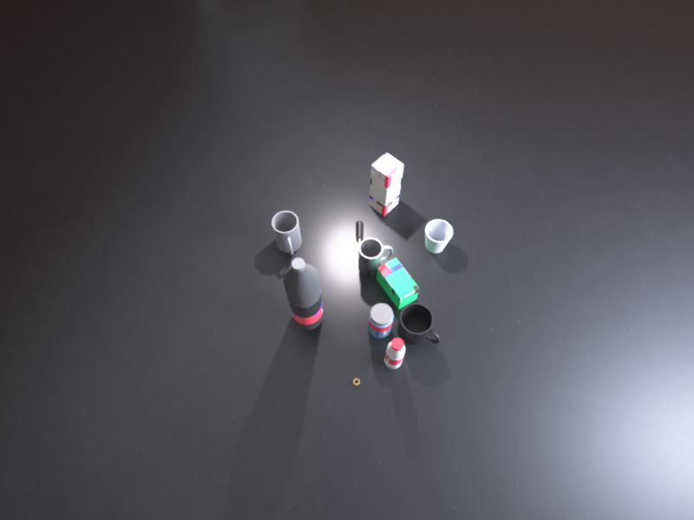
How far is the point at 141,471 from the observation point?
117.5 centimetres

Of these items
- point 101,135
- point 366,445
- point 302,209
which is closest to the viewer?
point 366,445

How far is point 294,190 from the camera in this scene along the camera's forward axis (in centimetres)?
159.1

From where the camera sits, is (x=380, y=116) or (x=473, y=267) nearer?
(x=473, y=267)

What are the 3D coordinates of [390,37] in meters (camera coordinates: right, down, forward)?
(0.180, -0.915, 1.968)

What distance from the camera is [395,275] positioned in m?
1.354

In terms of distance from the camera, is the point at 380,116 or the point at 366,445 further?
the point at 380,116

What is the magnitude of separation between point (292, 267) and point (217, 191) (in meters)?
0.628

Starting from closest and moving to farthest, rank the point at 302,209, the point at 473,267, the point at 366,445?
1. the point at 366,445
2. the point at 473,267
3. the point at 302,209

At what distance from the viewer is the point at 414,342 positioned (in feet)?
4.310

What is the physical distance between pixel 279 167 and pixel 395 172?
456mm

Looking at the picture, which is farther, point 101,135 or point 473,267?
point 101,135

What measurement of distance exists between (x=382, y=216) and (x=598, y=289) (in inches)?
26.74

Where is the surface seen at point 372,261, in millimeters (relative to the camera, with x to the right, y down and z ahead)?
(72, 4, 1352)

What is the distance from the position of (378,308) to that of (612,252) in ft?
2.534

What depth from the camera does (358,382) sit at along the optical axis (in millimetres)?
1271

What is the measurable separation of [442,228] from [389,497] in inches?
29.69

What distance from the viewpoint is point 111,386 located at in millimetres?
1278

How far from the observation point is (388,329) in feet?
4.253

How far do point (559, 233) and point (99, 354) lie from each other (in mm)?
1408

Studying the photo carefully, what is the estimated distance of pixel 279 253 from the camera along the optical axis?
1.474m

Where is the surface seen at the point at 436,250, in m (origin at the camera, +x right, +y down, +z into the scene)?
(0.273, -0.028, 1.454)

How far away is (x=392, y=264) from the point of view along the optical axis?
1371 millimetres
